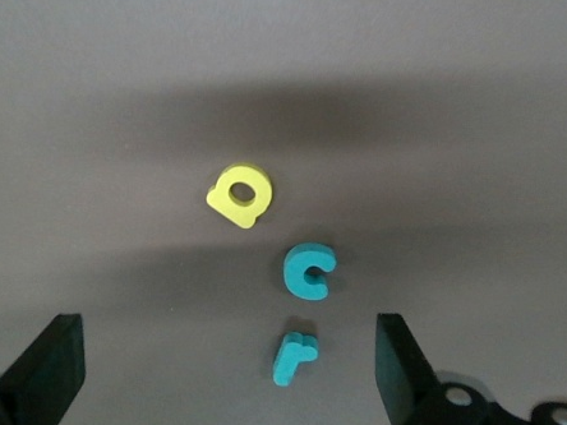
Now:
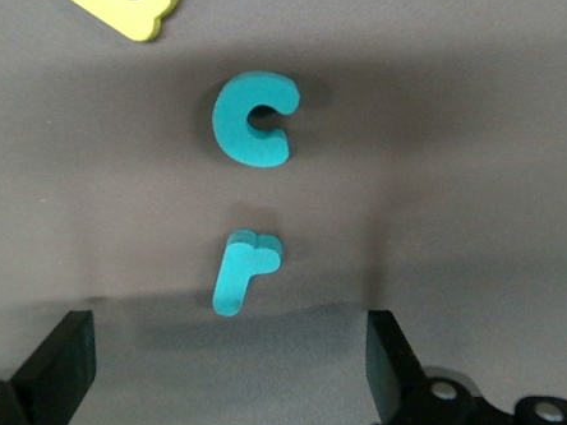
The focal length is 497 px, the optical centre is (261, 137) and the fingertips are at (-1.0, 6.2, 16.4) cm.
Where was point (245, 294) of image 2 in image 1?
[294, 373]
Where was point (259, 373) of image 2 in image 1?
[299, 422]
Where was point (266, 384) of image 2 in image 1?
out of view
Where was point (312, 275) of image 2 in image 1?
[340, 361]
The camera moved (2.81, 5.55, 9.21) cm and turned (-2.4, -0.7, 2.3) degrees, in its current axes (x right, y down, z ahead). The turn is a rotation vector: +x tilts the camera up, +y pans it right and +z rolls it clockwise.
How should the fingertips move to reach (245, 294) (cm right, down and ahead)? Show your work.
In image 1: (294, 373)
Lens distortion: small
With the camera's turn undone = (294, 373) rotated by (2.4, 0.7, -2.3) degrees = (308, 347)
Parallax in x = 308 - 245 = 63 px
Pixels from centre = 308 - 261 = 47 px
Depth = (focal length * move right - pixels from centre * move ahead) / parallax = (497 * 2.81 - 47 * 9.21) / 63 = (1396.57 - 432.87) / 63 = 963.7 / 63 = 15.3 cm
Right of the camera = (x - centre x) * depth / focal length = (245 - 261) * 15.3 / 497 = -0.5 cm
Down from the camera = (y - centre y) * depth / focal length = (294 - 137) * 15.3 / 497 = 4.8 cm
Offset = (right, down, depth) - fingertips = (-0.5, 4.8, 15.3) - (-1.0, 6.2, 16.4) = (0.5, -1.4, -1.1) cm
Is that point where the fingertips would close? maybe
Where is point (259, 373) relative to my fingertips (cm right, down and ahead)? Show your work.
In image 1: (299, 422)
Lens distortion: small
With the camera's turn undone = (299, 422) rotated by (2.4, 0.7, -2.3) degrees = (315, 393)
Parallax in x = 315 - 259 = 56 px
Pixels from centre = 315 - 261 = 54 px
Depth = (focal length * move right - pixels from centre * move ahead) / parallax = (497 * 2.81 - 54 * 9.21) / 56 = (1396.57 - 497.34) / 56 = 899.23 / 56 = 16.1 cm
Right of the camera = (x - centre x) * depth / focal length = (259 - 261) * 16.1 / 497 = -0.1 cm
Down from the camera = (y - centre y) * depth / focal length = (373 - 137) * 16.1 / 497 = 7.6 cm
Offset = (right, down, depth) - fingertips = (-0.1, 7.6, 16.1) - (-1.0, 6.2, 16.4) = (0.9, 1.4, -0.3) cm
Is that point where the fingertips would close? maybe
